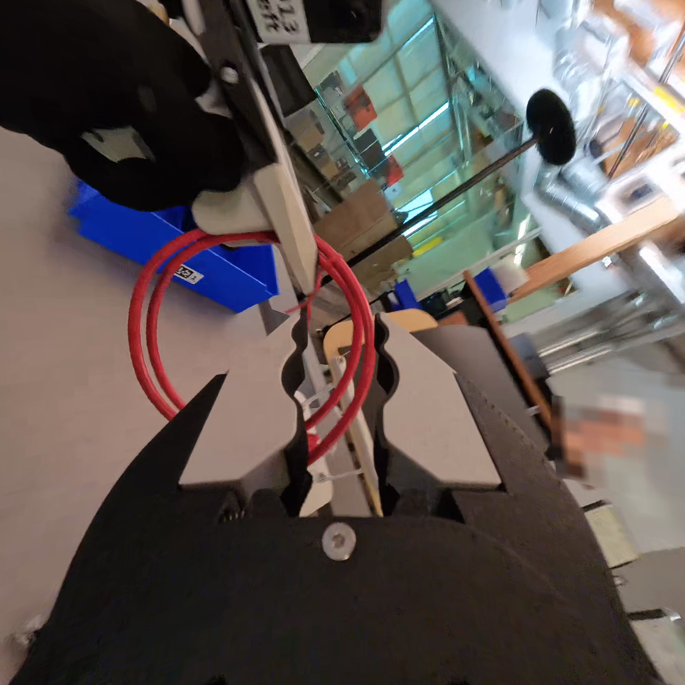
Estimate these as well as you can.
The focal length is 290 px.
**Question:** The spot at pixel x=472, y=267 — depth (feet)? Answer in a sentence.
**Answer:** From the viewpoint of this photo, the spot at pixel x=472, y=267 is 13.0ft away.

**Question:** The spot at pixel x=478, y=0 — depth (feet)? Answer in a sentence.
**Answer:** From the viewpoint of this photo, the spot at pixel x=478, y=0 is 9.9ft away.

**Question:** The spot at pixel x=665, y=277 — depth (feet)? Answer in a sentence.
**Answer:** From the viewpoint of this photo, the spot at pixel x=665, y=277 is 7.3ft away.

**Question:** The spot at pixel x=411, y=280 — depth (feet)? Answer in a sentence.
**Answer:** From the viewpoint of this photo, the spot at pixel x=411, y=280 is 15.3ft away.

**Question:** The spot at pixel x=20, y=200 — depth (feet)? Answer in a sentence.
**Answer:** From the viewpoint of this photo, the spot at pixel x=20, y=200 is 1.1ft away.

